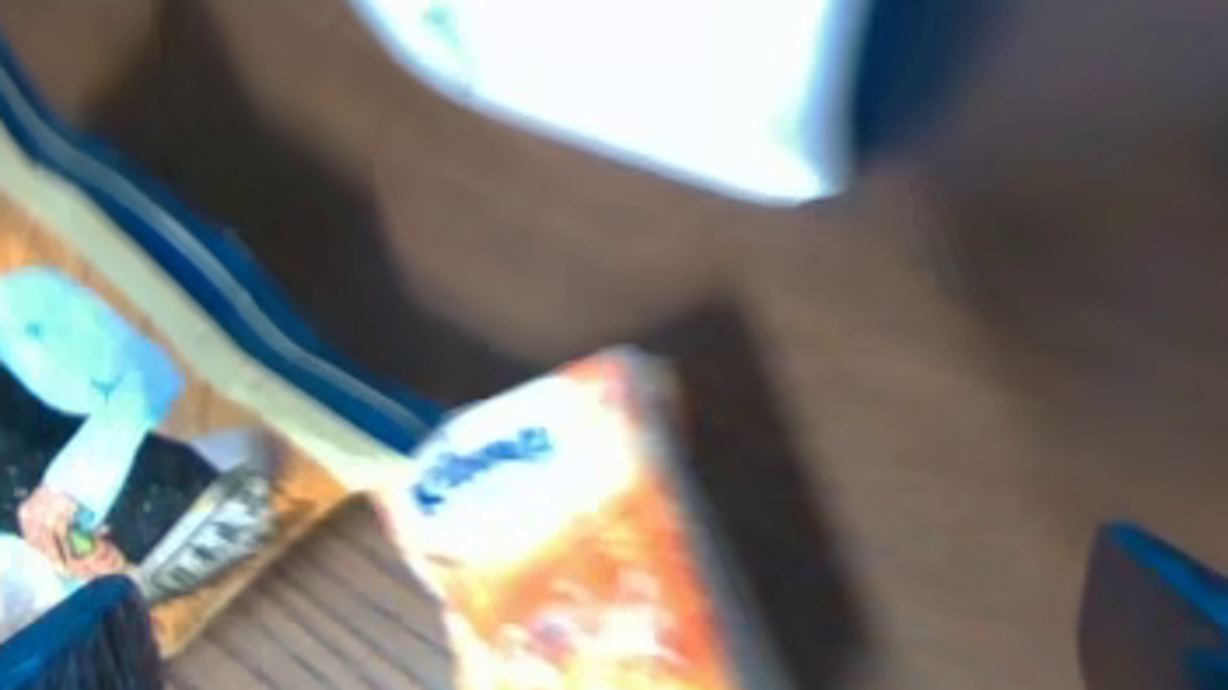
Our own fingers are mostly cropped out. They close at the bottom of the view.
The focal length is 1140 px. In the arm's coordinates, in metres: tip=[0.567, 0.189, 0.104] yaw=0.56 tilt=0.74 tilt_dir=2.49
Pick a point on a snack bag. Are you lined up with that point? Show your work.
Snack bag: pixel (617, 667)
Where the gripper would land if lowered straight down: (779, 599)
Offset right in the image ≈ -0.020 m
Offset up in the image ≈ -0.009 m
Image right, in the arm's axes = (cos(yaw), sin(yaw)) = (cos(0.56), sin(0.56)) = (0.847, 0.531)
Image up, in the arm's axes = (-sin(yaw), cos(yaw)) = (-0.531, 0.847)
Move = offset right × image right + offset up × image up = -0.020 × (0.847, 0.531) + (-0.009) × (-0.531, 0.847) = (-0.012, -0.018) m
Goal = tip + move = (0.567, 0.189) + (-0.012, -0.018) = (0.555, 0.171) m
Distance to move = √((-0.012)² + (-0.018)²) = 0.022 m
Lined up (within 0.02 m)? 0.022 ≥ 0.02, so no
